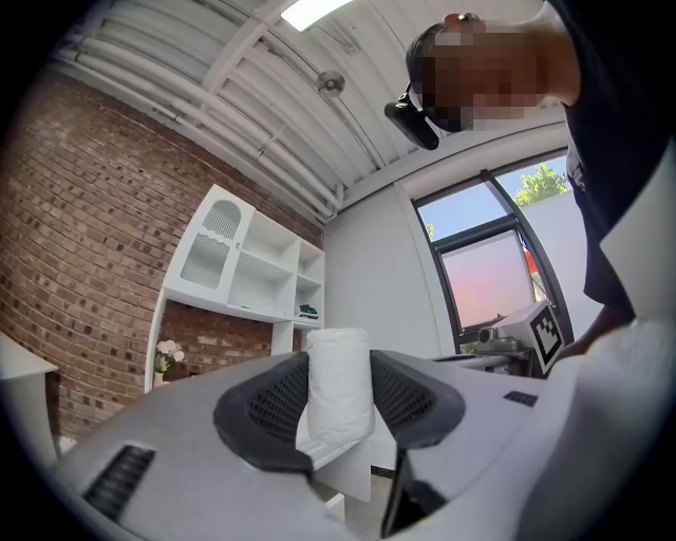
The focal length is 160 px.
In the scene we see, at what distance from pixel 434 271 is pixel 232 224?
1.452m

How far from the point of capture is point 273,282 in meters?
1.251

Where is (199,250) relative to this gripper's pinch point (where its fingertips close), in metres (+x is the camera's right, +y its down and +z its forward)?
(-0.711, -0.147, 0.539)

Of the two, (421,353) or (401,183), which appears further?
(401,183)

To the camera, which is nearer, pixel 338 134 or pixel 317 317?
pixel 317 317

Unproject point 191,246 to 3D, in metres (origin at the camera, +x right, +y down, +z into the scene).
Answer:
(-0.722, -0.112, 0.614)

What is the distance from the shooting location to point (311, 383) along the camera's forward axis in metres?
0.099

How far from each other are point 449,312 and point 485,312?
341mm

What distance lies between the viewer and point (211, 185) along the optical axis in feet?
3.507

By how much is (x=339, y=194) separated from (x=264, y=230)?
3.673ft

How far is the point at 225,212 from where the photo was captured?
81.8cm

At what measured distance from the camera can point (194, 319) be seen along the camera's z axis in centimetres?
76.2

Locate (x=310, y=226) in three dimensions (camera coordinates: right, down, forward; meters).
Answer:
(-0.387, -0.571, 2.058)

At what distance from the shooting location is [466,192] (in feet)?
4.833

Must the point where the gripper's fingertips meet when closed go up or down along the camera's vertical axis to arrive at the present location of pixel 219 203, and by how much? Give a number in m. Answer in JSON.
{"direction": "up", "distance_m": 0.454}

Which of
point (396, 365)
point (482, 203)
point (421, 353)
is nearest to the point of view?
point (396, 365)

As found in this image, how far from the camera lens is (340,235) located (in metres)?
1.970

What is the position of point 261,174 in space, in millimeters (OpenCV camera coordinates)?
(-788, -963, 1388)

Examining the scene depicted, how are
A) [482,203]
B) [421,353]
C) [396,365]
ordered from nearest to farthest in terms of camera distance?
[396,365] < [421,353] < [482,203]

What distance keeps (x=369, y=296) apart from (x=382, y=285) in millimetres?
156

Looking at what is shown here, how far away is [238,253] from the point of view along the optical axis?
81.8 cm

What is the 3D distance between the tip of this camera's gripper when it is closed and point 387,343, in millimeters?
1219

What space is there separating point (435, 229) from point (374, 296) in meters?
1.015

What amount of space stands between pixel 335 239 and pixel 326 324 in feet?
3.433

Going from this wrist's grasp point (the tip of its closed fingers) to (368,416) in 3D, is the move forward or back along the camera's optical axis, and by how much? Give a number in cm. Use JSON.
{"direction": "back", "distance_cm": 2.5}

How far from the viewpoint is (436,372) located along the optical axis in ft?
0.221

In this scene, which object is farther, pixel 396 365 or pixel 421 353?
pixel 421 353
